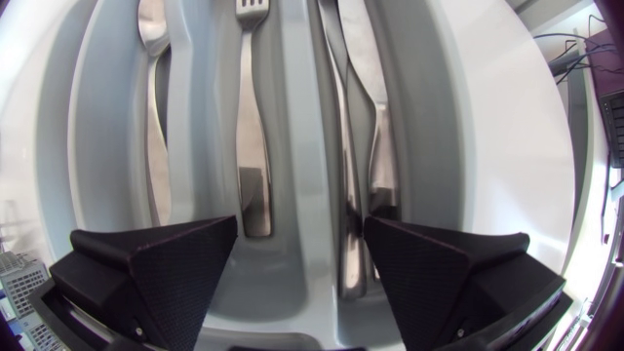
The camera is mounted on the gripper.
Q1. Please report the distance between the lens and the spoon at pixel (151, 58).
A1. Its depth is about 11.8 cm.

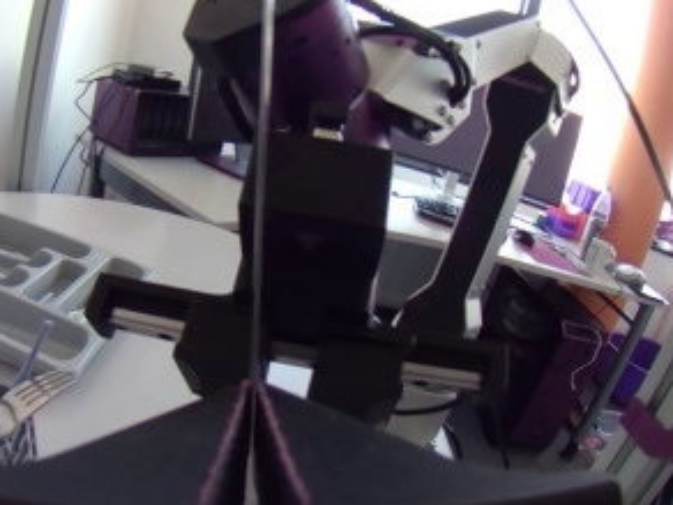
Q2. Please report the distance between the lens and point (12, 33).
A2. Its depth is about 107.2 cm.

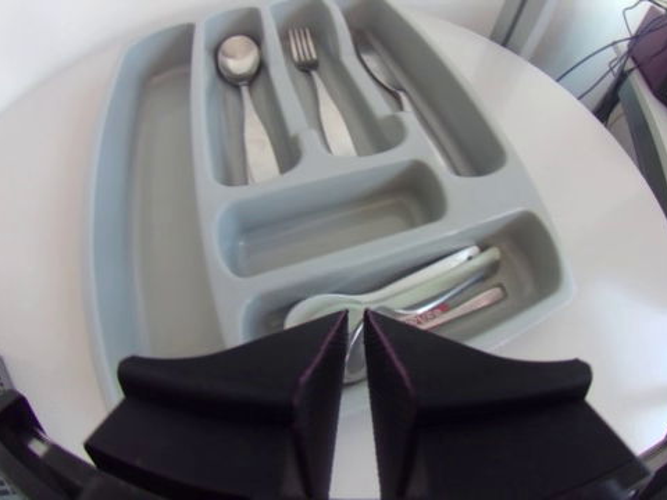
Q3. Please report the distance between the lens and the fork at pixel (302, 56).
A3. Its depth is about 26.9 cm.

